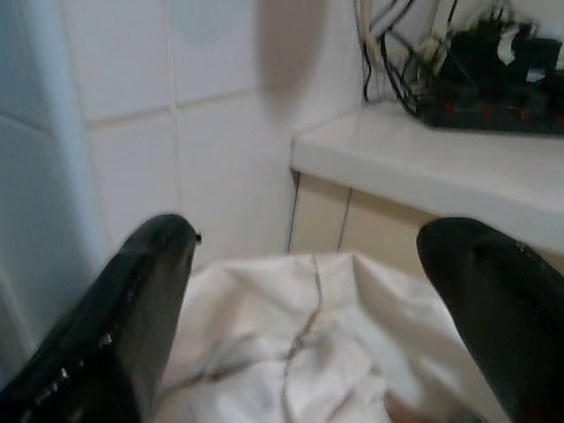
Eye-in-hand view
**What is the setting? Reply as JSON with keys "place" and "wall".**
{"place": "indoors", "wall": "white tiles"}

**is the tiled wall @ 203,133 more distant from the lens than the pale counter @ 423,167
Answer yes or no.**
no

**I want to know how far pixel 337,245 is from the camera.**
About 367 mm.

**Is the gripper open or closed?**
The gripper is open.

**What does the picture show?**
Two dark gripper fingers are in front of crumpled white cloth, with a tiled wall, a pale counter, and a black device with cables behind.

